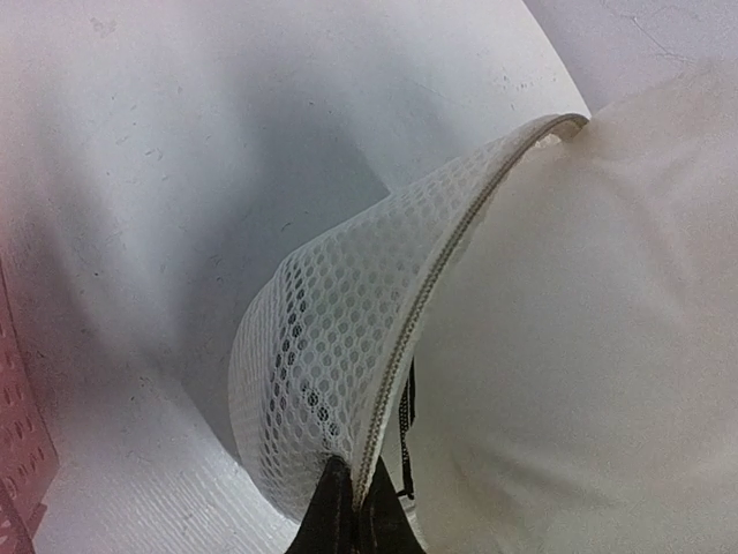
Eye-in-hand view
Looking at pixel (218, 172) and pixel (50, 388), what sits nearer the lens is pixel (50, 388).
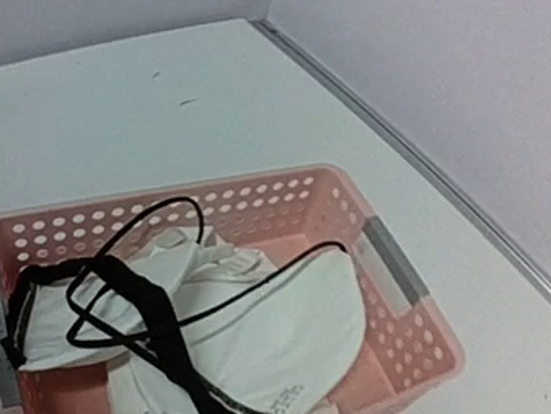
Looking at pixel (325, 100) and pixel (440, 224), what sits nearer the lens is pixel (440, 224).
